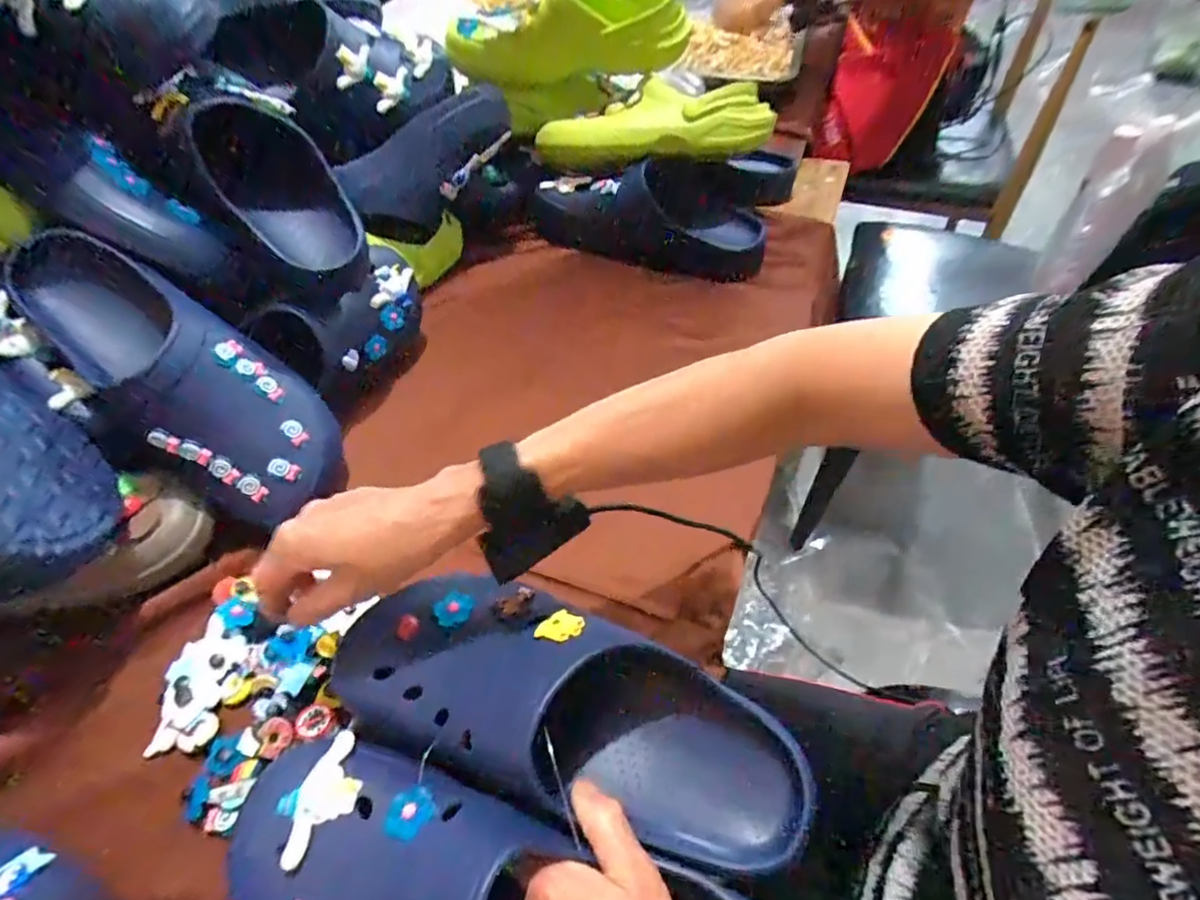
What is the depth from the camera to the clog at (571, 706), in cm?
34.2
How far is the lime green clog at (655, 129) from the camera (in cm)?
70.7
